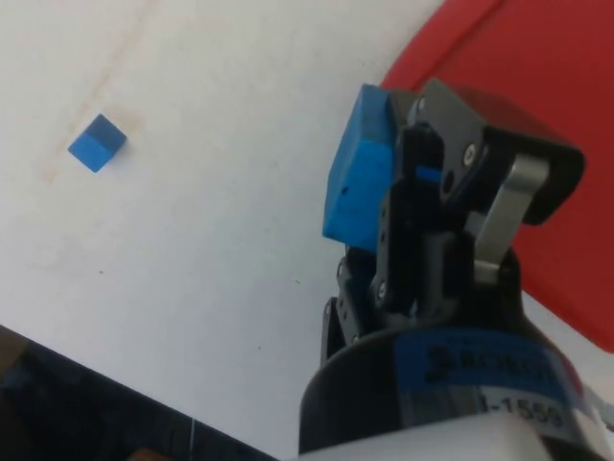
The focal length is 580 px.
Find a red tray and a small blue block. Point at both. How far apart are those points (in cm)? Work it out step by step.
Red tray: pixel (547, 86), depth: about 41.8 cm
Small blue block: pixel (96, 142), depth: about 46.4 cm
Difference in the image plane: about 33.9 cm
Depth difference = 46.4 - 41.8 = 4.6 cm
Distance = sqrt(difference in the image plane^2 + depth difference^2) = sqrt(33.9^2 + 4.6^2) = 34.2 cm
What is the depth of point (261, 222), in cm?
53.3
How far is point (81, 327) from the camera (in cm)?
66.4
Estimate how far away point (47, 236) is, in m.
0.580
